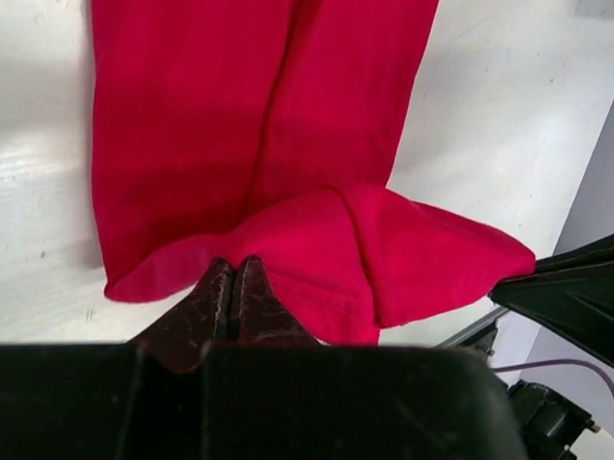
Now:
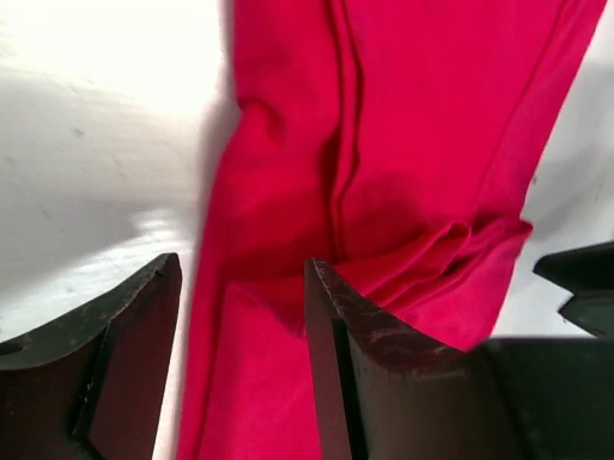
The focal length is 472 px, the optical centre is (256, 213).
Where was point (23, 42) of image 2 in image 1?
out of view
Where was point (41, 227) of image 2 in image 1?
out of view
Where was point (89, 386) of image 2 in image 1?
on the gripper
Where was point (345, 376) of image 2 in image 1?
on the gripper
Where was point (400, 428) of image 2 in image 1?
on the gripper
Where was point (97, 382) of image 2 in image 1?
on the gripper
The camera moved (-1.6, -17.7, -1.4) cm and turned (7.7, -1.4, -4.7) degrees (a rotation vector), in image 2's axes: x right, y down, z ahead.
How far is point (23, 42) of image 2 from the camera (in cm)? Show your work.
Same point in image 1: out of view, so can't triangulate
Depth ≈ 12.3 cm
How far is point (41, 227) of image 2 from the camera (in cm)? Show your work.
Same point in image 1: out of view, so can't triangulate
Depth ≈ 14.2 cm
